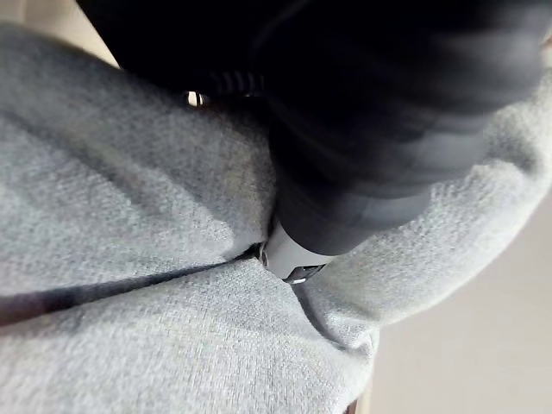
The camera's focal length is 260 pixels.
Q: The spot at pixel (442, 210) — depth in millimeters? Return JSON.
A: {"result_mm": 75}
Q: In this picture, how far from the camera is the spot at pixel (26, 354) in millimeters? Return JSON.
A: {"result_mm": 77}
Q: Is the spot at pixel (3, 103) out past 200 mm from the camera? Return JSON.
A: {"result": false}
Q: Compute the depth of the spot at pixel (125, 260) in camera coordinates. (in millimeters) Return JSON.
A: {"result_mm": 77}
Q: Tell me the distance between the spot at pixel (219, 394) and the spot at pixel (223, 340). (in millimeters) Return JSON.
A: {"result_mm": 15}
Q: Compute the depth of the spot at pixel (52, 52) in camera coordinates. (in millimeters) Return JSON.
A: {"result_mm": 75}
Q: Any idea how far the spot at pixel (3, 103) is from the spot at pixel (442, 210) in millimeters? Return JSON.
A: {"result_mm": 128}
